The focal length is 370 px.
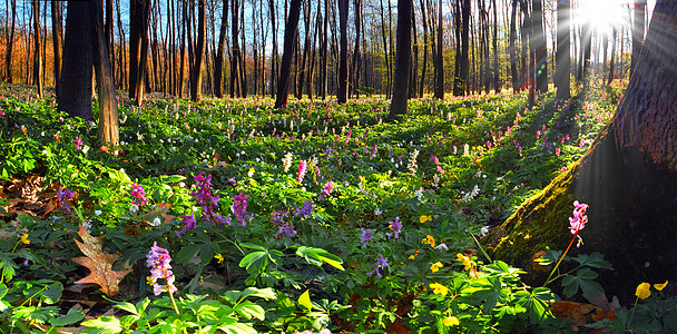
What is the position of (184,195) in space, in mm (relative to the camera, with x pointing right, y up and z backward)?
(-1287, -237, -3062)

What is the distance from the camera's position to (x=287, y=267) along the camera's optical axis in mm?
2777

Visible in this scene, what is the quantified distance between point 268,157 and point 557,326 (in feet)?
16.6

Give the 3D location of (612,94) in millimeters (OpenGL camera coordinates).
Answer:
(9425, 2504, -12602)

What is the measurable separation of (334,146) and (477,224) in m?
3.91

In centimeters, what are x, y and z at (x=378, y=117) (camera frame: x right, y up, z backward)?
(127, 159, -1177)

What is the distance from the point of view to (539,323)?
5.53ft

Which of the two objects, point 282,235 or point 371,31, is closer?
point 282,235

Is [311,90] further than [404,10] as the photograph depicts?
Yes

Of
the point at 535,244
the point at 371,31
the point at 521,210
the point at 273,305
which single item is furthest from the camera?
the point at 371,31

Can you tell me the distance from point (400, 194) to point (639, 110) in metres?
2.19

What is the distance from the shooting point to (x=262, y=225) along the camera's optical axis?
2375mm

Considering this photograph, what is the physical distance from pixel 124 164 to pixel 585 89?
16.2 metres

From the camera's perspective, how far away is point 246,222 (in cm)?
229

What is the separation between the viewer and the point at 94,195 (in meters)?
2.85

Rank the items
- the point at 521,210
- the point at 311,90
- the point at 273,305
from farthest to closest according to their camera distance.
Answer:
the point at 311,90 → the point at 521,210 → the point at 273,305

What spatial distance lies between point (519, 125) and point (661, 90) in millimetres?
6909

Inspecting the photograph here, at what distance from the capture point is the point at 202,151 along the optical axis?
5.87 metres

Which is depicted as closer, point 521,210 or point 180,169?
point 521,210

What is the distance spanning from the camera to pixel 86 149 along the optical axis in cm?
399

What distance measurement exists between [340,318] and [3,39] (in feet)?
205

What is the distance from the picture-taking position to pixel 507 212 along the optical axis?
346cm

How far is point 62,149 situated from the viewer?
4113 mm
